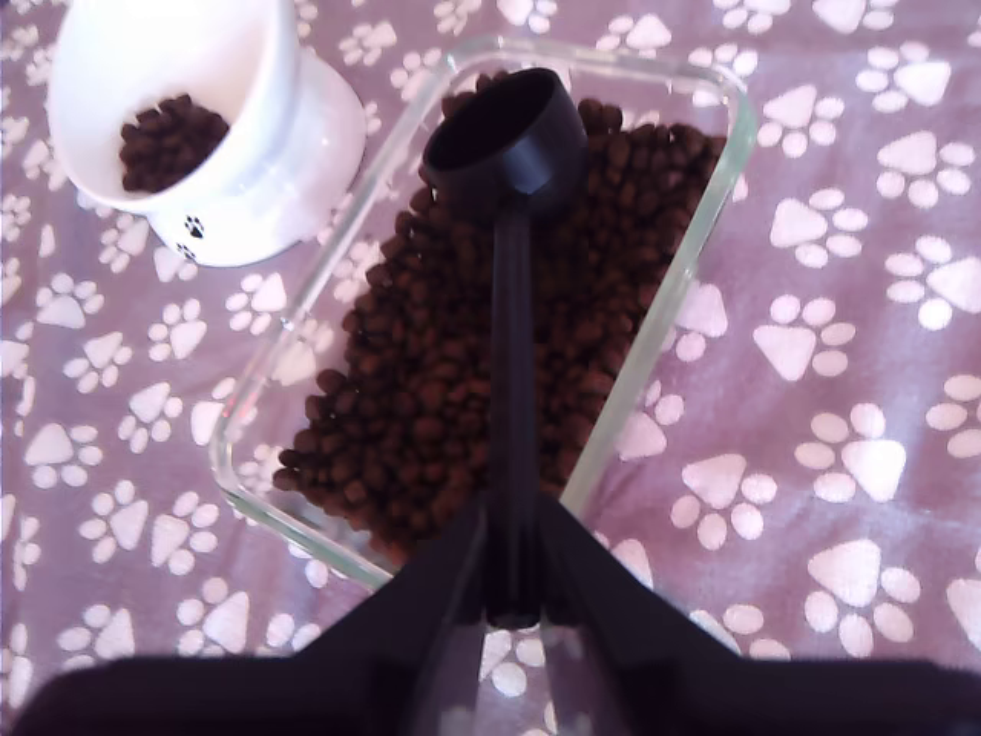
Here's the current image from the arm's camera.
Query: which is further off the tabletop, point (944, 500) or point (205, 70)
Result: Point (205, 70) is higher.
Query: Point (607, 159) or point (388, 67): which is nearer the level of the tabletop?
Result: It's point (388, 67).
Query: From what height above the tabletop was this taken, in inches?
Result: The camera is at 9.2 inches.
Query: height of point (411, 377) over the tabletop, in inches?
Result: Its height is 1.2 inches.
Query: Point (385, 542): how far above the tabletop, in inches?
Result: It's 1.9 inches up.
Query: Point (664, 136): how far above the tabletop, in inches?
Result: It's 1.8 inches up.
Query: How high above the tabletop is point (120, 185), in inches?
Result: It's 1.7 inches up.
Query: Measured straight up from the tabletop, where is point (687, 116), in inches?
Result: Its height is 1.6 inches.
